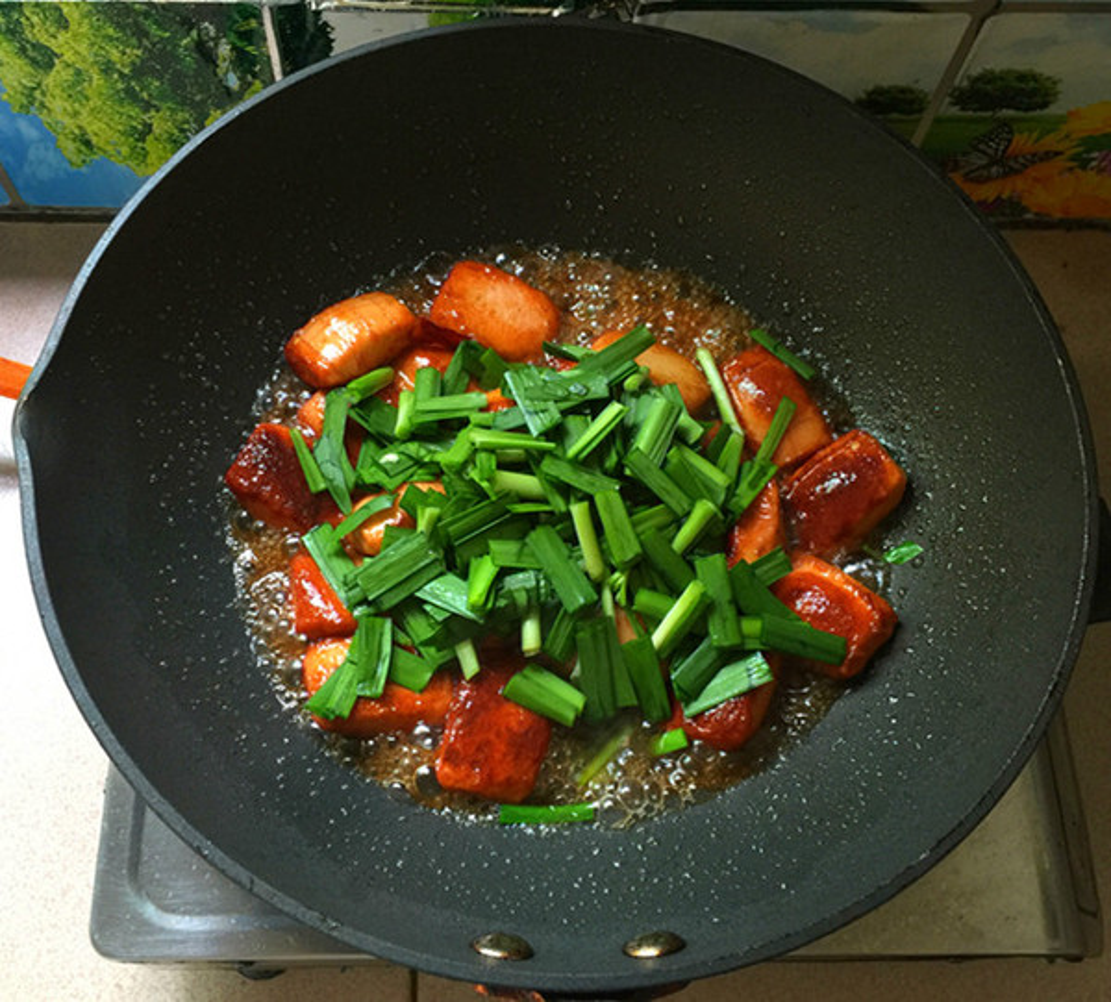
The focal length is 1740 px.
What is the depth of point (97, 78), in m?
0.584
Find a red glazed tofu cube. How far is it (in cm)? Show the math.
Position in the image: (380, 708)
Endpoints: (302, 675), (443, 717)
Size in the image = √((443 − 302)² + (717 − 675)²) = 147 px
Physical size ≈ 4.6 cm
Depth = focal length × physical size ÷ size in the image = 1740 × 4.6 ÷ 147 = 54.4 cm
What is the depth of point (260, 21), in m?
0.559
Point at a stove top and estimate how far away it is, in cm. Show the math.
Position in the image: (928, 917)
Endpoints: (99, 902), (1091, 880)
Size in the image = √((1091 − 99)² + (902 − 880)²) = 992 px
Physical size ≈ 31.1 cm
Depth = focal length × physical size ÷ size in the image = 1740 × 31.1 ÷ 992 = 54.6 cm
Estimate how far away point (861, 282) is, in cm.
57.6
